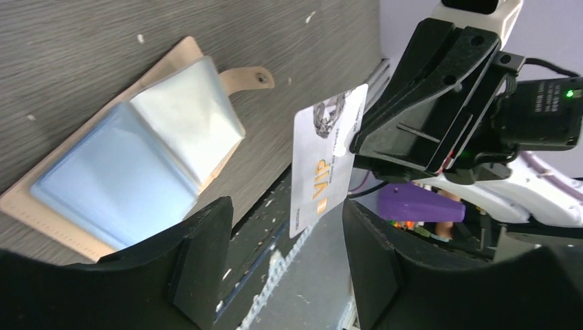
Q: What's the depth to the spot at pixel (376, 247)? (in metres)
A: 0.087
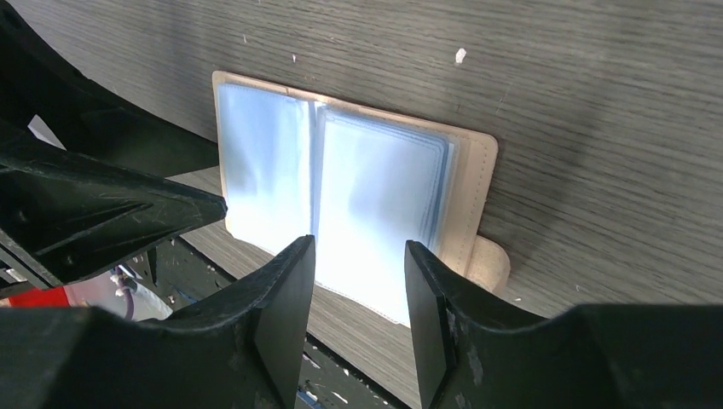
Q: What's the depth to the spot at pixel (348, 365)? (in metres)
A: 0.237
